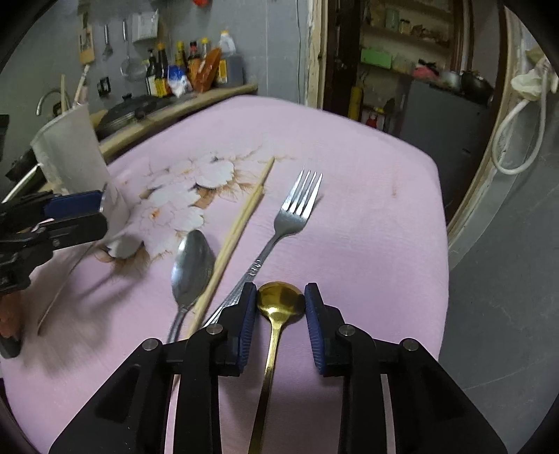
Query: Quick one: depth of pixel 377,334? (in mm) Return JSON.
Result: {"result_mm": 109}
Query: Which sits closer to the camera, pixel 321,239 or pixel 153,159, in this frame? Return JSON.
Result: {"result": "pixel 321,239"}
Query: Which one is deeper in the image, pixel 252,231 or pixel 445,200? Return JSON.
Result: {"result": "pixel 445,200"}
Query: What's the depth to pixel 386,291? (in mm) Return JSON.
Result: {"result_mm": 128}
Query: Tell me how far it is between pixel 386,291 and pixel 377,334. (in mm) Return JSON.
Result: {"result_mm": 32}
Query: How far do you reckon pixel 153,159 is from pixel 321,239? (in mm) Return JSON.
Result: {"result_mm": 271}
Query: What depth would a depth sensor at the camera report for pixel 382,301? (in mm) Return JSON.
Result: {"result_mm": 123}
